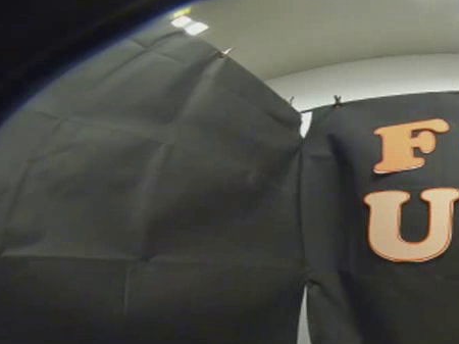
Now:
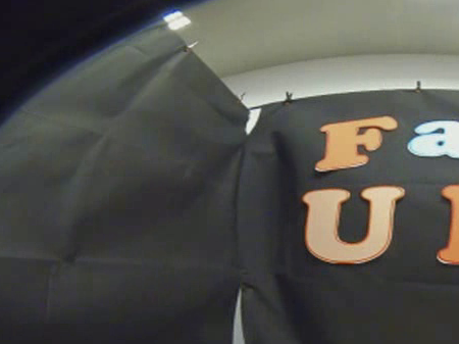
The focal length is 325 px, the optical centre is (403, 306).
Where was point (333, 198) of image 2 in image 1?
[393, 200]
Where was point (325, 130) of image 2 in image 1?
[380, 132]
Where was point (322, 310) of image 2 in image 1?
[385, 307]
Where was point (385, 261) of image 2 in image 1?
[445, 260]
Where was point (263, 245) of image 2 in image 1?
[327, 245]
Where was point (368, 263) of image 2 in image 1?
[430, 262]
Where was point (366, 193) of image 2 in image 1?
[425, 194]
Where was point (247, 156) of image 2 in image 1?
[305, 159]
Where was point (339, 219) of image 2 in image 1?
[400, 220]
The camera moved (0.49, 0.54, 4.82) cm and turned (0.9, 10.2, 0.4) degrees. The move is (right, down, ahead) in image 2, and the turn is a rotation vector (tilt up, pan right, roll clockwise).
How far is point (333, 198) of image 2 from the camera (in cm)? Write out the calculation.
Match in image 1: (393, 200)
Lens distortion: too large to triangulate
Depth by eye ≈ 100.8 cm
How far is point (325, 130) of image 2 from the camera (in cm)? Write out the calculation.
Match in image 1: (380, 132)
Lens distortion: too large to triangulate
Depth by eye ≈ 99.1 cm
